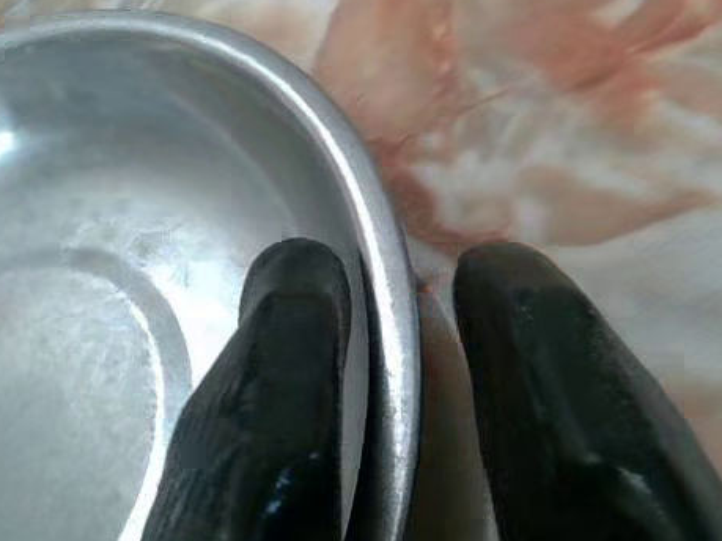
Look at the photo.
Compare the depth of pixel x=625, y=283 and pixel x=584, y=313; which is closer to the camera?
pixel x=584, y=313
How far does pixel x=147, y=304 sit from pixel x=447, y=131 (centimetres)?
8.0 cm
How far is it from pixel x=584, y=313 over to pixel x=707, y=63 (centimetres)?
9.2 cm
